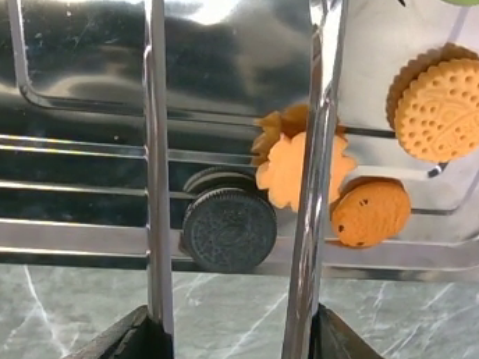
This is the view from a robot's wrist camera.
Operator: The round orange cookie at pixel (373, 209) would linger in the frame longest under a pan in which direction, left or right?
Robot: right
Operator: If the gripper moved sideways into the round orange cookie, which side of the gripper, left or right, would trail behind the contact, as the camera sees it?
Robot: left
